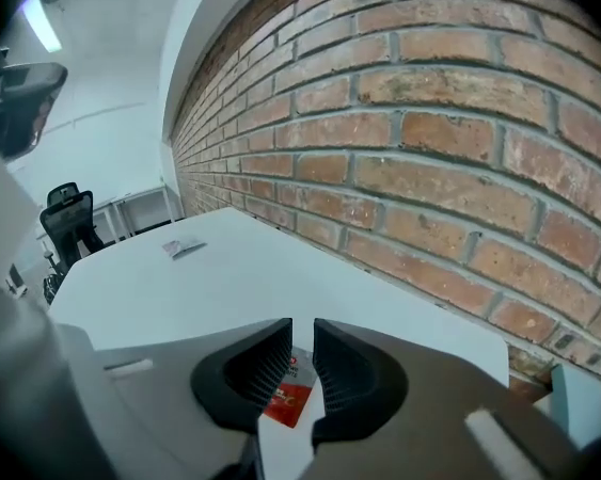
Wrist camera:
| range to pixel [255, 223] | 437mm |
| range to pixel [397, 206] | 186mm |
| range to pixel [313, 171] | 266mm |
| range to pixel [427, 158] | 141mm |
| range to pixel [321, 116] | 217mm |
